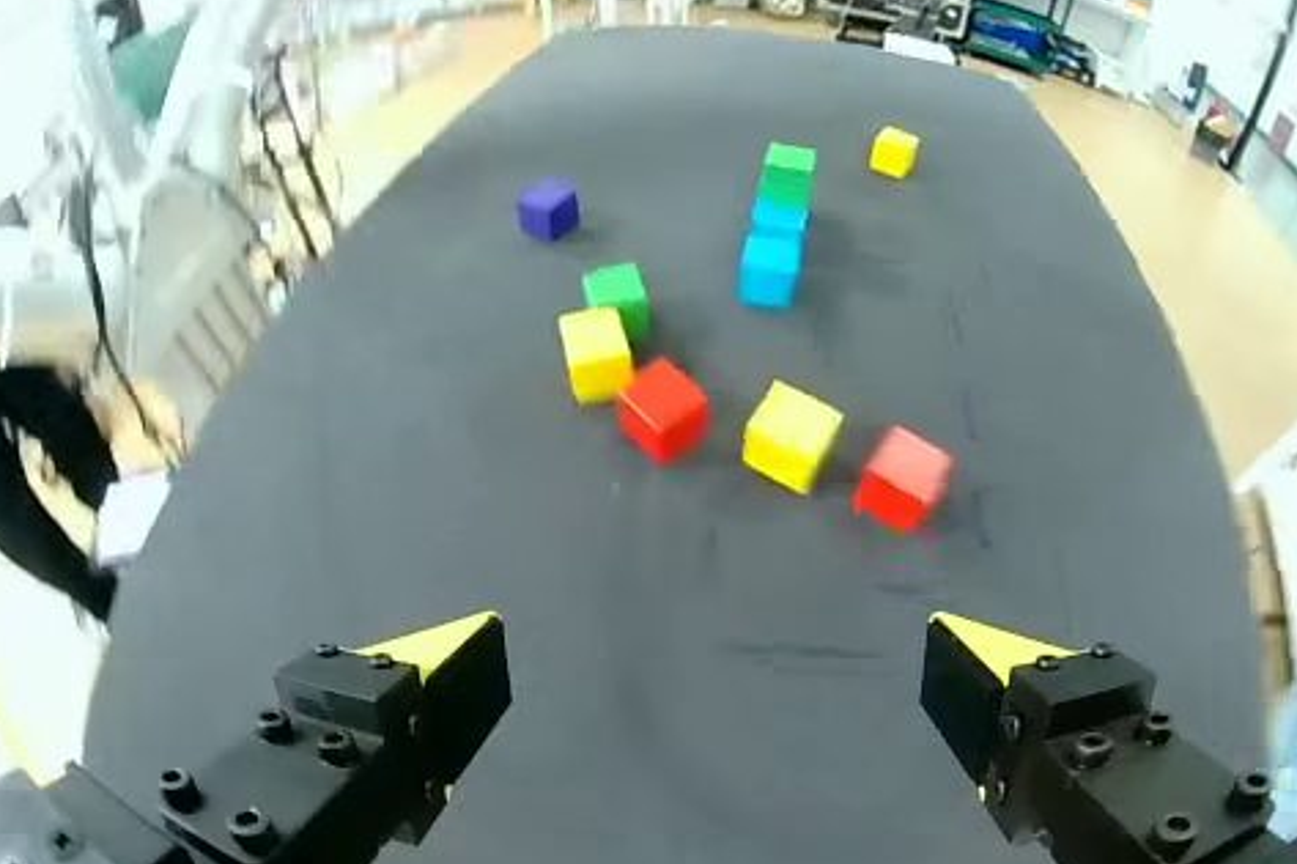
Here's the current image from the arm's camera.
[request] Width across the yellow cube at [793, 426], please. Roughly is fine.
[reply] 4 centimeters
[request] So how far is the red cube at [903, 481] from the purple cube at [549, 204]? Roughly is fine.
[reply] 27 centimeters
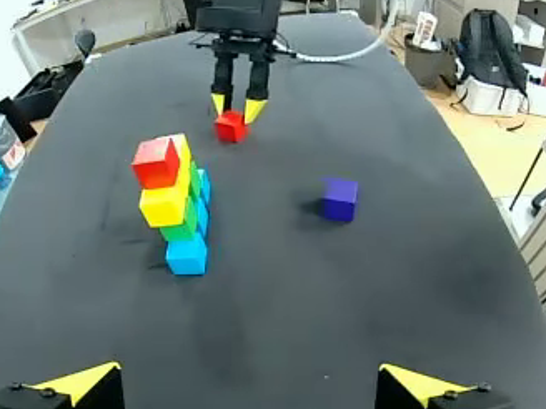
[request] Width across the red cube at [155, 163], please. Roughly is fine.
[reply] 4 centimeters
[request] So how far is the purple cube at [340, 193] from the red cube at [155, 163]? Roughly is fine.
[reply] 18 centimeters
